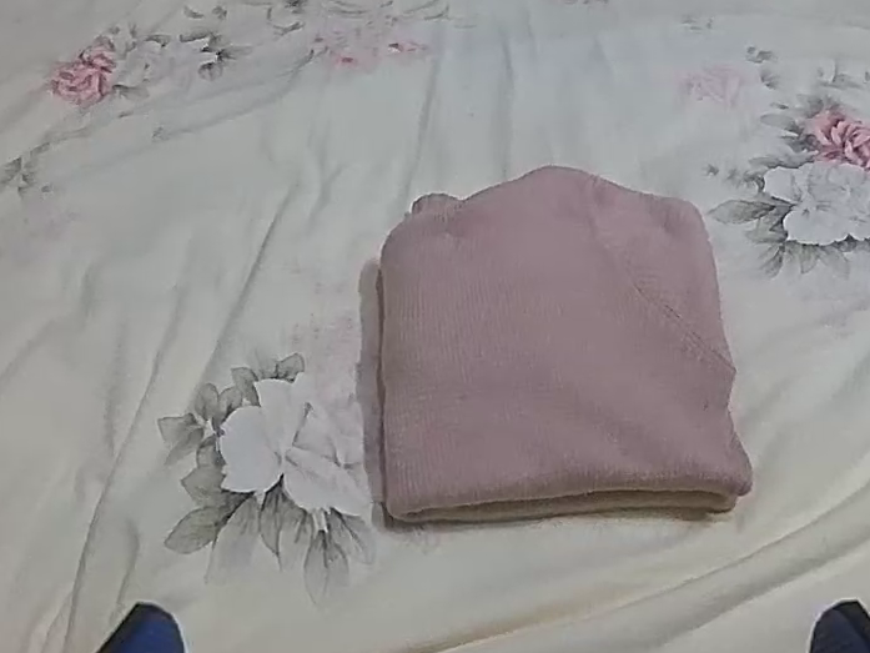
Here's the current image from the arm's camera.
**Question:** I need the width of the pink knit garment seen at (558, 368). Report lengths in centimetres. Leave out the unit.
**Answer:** 23.0

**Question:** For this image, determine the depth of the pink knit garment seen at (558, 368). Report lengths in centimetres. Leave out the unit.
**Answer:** 48.3

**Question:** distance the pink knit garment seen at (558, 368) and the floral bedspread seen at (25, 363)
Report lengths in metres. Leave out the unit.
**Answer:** 0.354

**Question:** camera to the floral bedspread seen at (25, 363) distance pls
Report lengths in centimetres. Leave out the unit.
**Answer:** 44.1

